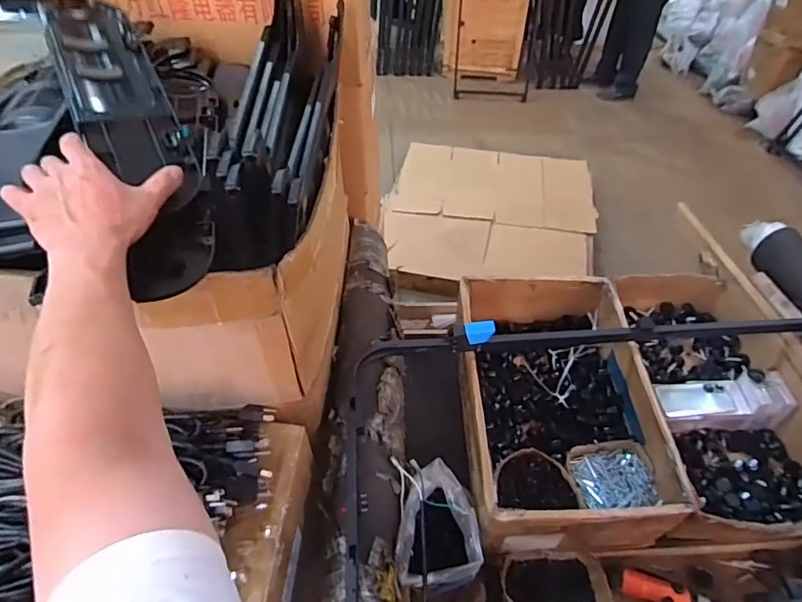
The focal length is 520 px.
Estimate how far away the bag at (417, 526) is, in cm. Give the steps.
Opposite edges: (439, 458), (439, 590)
Actual size ≈ 21.2 cm
Size in pixels = 590 − 458 = 132 px
Depth = focal length × actual size ÷ size in pixels = 520 × 21.2 ÷ 132 = 83.5 cm
